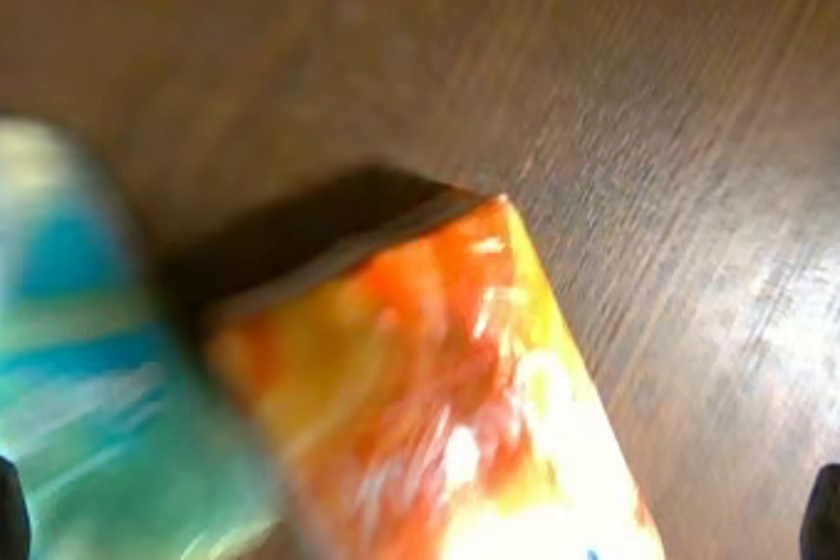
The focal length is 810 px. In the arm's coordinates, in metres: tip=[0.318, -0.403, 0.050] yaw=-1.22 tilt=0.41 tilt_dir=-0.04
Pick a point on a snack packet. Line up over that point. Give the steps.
Snack packet: pixel (400, 363)
Where the gripper would land: (380, 424)
Error right in the image ~ 0.003 m
Error up in the image ~ 0.009 m
Image right, in the arm's axes = (cos(yaw), sin(yaw)) = (cos(-1.22), sin(-1.22)) = (0.344, -0.939)
Image up, in the arm's axes = (-sin(yaw), cos(yaw)) = (0.939, 0.344)
Move = error right * image right + error up * image up = 0.003 * (0.344, -0.939) + 0.009 * (0.939, 0.344) = (0.009, 0.000) m
New position = tip + move = (0.318, -0.403) + (0.009, 0.000) = (0.327, -0.403) m
Distance to move = sqrt(0.009**2 + 0.000**2) = 0.009 m
Already lined up (within 0.02 m)? 0.009 < 0.02, so yes
